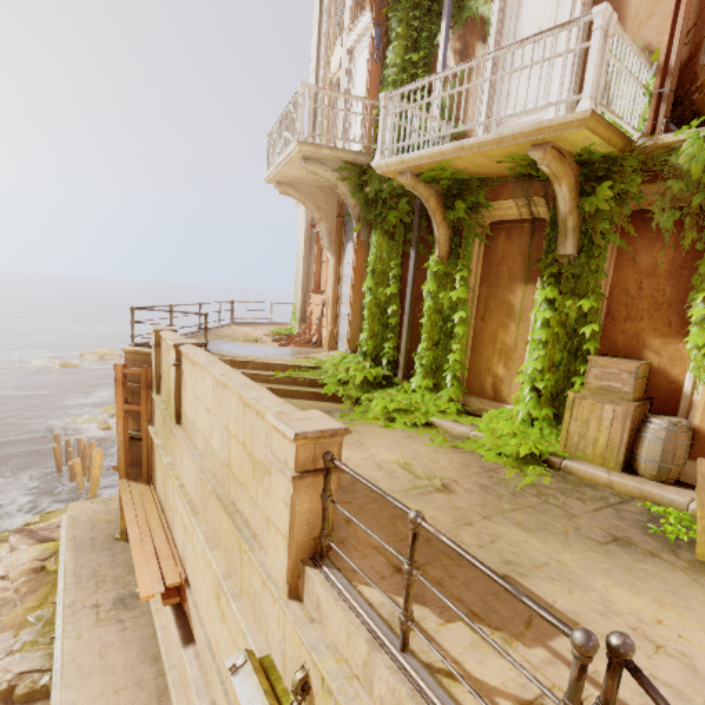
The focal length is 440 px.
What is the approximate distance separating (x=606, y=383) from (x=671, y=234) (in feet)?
6.93

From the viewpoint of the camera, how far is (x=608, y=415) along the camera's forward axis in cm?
638

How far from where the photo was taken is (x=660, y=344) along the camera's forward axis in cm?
666

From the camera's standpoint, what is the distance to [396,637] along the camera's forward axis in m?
2.94

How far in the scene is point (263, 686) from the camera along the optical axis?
3650mm

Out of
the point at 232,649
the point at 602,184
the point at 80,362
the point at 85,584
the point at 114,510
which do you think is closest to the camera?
the point at 232,649

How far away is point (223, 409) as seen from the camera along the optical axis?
570 cm

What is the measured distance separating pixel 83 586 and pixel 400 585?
9.18 m

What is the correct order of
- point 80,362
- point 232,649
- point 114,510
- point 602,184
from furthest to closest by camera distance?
1. point 80,362
2. point 114,510
3. point 602,184
4. point 232,649

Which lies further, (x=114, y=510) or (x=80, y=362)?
(x=80, y=362)

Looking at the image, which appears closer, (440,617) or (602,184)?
(440,617)

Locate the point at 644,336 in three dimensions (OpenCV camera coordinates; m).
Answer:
(4.26, -0.21, 6.79)

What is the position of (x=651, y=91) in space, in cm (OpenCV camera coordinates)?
(401, -350, 646)

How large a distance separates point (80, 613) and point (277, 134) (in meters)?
11.8

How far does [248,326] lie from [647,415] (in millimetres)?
15055

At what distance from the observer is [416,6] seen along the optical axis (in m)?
9.53

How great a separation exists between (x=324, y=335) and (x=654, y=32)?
9293mm

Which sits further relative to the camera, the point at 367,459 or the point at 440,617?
the point at 367,459

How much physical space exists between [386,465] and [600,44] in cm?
564

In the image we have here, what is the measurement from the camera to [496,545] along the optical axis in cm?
434

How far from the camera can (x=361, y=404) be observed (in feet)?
30.7

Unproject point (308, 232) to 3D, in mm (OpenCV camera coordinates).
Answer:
(-1506, -3959, 14981)

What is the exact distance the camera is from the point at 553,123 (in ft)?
18.9
